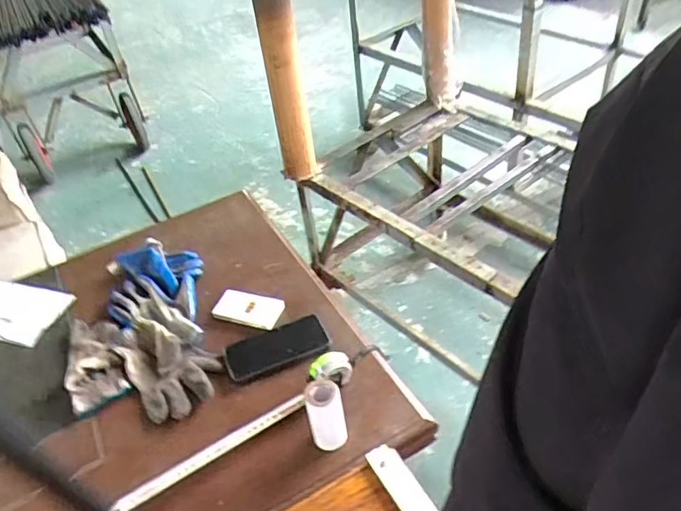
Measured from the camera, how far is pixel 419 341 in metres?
1.543

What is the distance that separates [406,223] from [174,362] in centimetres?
71.4

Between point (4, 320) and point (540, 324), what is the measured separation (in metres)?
0.951

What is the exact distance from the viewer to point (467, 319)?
1.743 meters

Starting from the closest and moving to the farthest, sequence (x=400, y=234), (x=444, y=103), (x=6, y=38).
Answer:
1. (x=400, y=234)
2. (x=444, y=103)
3. (x=6, y=38)

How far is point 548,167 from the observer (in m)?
2.223

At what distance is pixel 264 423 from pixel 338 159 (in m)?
0.973

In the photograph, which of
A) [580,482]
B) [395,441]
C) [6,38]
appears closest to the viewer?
[580,482]

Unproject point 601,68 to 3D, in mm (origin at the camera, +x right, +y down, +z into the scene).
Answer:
(988, -707, 2055)

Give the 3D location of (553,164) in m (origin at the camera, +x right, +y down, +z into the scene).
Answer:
(0.898, -0.383, 2.287)

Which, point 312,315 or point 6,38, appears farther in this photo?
point 6,38

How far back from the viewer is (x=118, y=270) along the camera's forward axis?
3.341 feet

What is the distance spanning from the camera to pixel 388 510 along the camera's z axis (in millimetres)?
640

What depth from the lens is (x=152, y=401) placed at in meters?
0.789

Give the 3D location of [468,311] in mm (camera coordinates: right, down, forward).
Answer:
(420, 183, 1790)

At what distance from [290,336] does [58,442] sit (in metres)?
0.352

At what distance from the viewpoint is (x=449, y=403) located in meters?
1.602

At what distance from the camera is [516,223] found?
2.144 meters

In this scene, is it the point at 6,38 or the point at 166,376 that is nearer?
the point at 166,376

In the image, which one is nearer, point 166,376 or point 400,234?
point 166,376

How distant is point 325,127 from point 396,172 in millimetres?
759

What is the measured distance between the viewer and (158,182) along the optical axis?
2.691 m

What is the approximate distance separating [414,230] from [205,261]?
560 millimetres
